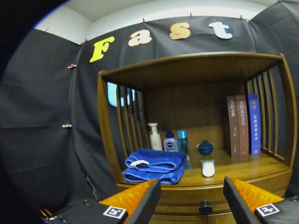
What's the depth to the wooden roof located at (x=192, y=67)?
379 millimeters
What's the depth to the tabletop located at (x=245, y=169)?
291 millimeters
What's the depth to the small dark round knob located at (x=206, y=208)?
235 millimeters
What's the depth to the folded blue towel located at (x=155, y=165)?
377 millimeters
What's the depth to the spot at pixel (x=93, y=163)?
1225 millimeters
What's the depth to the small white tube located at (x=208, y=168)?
339 millimeters
